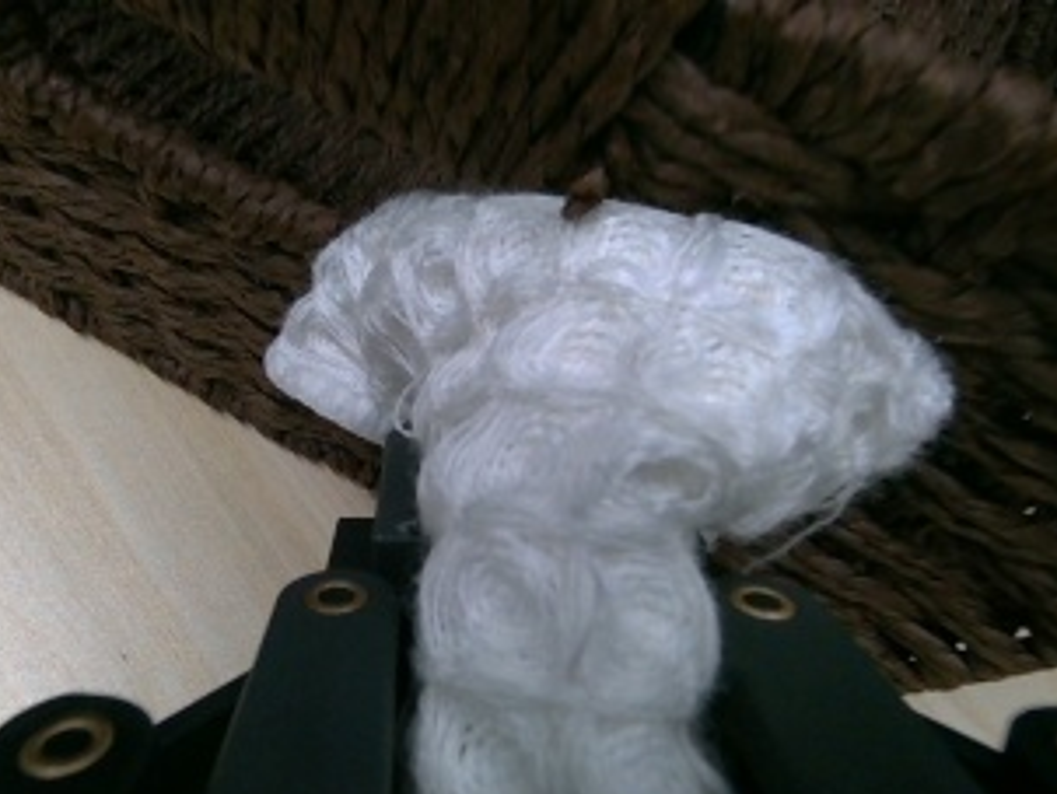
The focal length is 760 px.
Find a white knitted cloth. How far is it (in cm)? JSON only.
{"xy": [656, 383], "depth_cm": 6.6}
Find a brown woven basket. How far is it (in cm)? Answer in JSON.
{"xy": [127, 148], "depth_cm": 10.7}
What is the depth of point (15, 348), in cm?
16.5
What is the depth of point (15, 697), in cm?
13.5
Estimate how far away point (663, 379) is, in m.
0.066
